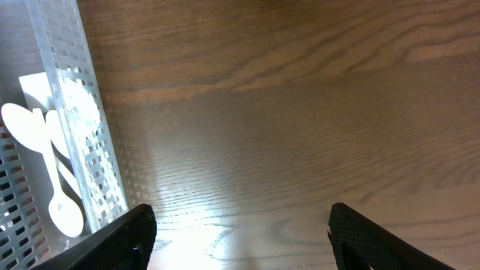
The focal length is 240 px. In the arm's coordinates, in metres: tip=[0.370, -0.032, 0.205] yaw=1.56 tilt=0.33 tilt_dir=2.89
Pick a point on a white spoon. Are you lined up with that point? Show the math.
White spoon: pixel (25, 126)
Spot straight below the gripper: (224, 142)
Error right in the picture ~ -0.227 m
Error up in the picture ~ 0.023 m
Picture right, in the arm's axes = (cos(yaw), sin(yaw)) = (cos(1.56), sin(1.56)) = (0.011, 1.000)
Picture up, in the arm's axes = (-sin(yaw), cos(yaw)) = (-1.000, 0.011)
Move = error right * picture right + error up * picture up = -0.227 * (0.011, 1.000) + 0.023 * (-1.000, 0.011) = (-0.025, -0.227) m
Goal = tip + move = (0.370, -0.032) + (-0.025, -0.227) = (0.345, -0.259) m
Distance to move = sqrt((-0.025)**2 + (-0.227)**2) = 0.228 m
Lined up (within 0.02 m)? 0.228 >= 0.02, so no
